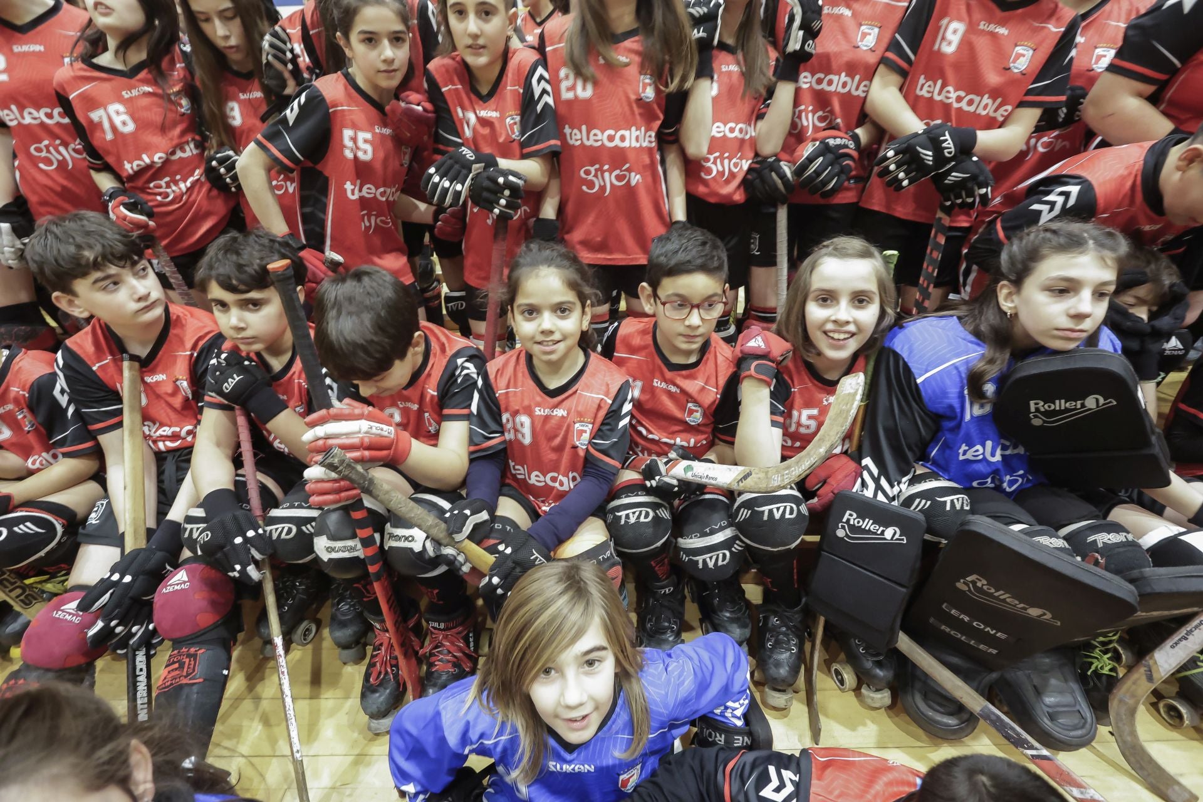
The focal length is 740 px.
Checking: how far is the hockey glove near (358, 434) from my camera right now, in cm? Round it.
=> 136
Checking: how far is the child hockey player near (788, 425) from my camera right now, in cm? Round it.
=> 169
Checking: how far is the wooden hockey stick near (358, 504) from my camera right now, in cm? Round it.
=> 146
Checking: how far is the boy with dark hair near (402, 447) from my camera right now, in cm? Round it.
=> 144
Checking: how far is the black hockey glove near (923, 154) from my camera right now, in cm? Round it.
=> 175
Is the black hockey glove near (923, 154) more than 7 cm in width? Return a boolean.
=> True
